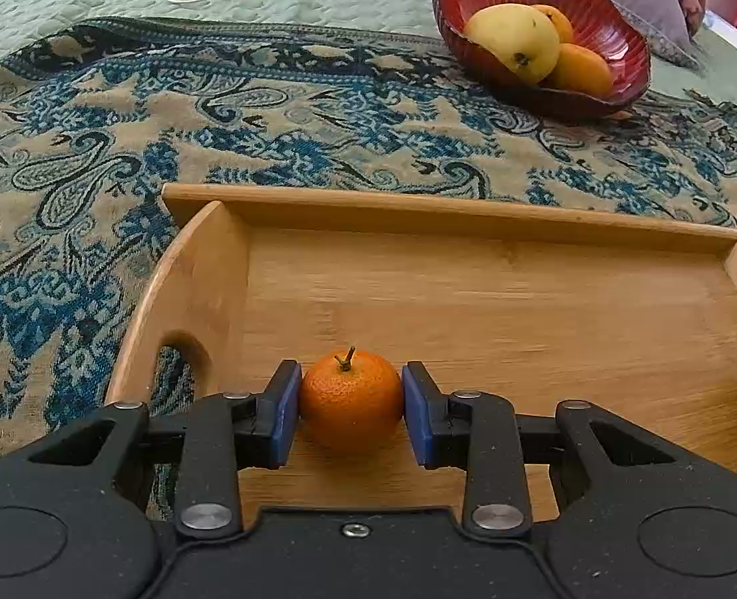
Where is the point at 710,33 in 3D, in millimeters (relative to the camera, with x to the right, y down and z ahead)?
(857, -624, 874)

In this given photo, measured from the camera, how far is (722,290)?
0.842 ft

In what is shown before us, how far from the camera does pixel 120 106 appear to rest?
0.281 m

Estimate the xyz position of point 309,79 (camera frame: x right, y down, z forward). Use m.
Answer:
(-0.043, -0.160, 0.337)

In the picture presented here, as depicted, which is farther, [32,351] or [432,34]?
[432,34]

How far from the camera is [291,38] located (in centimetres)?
37.6

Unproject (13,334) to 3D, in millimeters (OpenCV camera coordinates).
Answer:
(-152, 19, 174)

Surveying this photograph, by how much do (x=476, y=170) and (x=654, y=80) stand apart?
0.433 m

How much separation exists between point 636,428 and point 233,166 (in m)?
0.236

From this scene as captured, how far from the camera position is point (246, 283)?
20.7 cm

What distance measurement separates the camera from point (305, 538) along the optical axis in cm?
6.0

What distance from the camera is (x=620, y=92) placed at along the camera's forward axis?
374mm

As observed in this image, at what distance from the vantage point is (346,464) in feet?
0.545

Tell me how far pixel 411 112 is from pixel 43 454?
12.19 inches

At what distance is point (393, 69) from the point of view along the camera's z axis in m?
0.359

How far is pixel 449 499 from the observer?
0.163 meters

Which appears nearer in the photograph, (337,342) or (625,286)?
(337,342)

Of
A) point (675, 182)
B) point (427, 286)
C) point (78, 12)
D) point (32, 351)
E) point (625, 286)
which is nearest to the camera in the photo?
point (32, 351)

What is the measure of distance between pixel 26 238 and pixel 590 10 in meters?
0.525

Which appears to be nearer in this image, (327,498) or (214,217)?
(327,498)

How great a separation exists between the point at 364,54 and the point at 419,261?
8.71 inches

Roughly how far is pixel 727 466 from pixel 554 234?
0.499 feet

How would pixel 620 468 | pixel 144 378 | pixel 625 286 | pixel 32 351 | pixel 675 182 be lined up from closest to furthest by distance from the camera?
1. pixel 620 468
2. pixel 144 378
3. pixel 32 351
4. pixel 625 286
5. pixel 675 182
